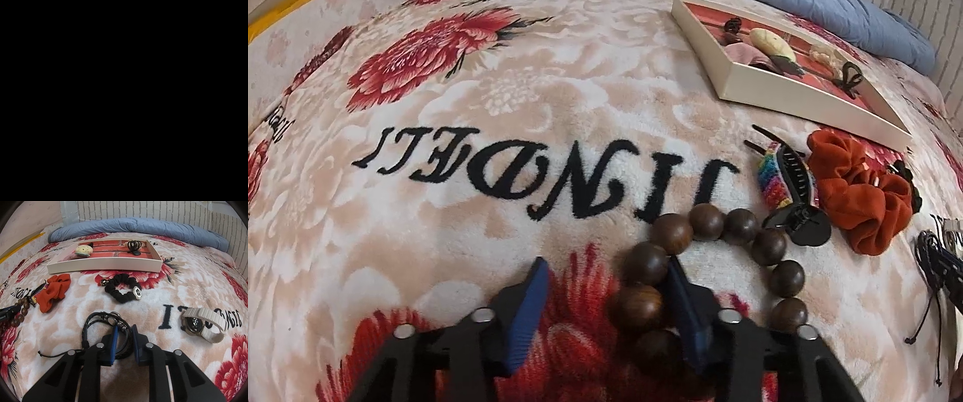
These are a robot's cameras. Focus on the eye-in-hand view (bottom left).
Query: From where this photo was taken, how far away is pixel (193,361) (meters)? No need to be exact. Digits only.
Result: 0.08
Query: How far from the camera would you say the cream shell-shaped clip at (84,250) is (meters)? No need to be exact. Digits only.
Result: 0.25
Query: From the camera, how far is pixel (124,231) (meters)? No need to be exact. Digits only.
Result: 0.65
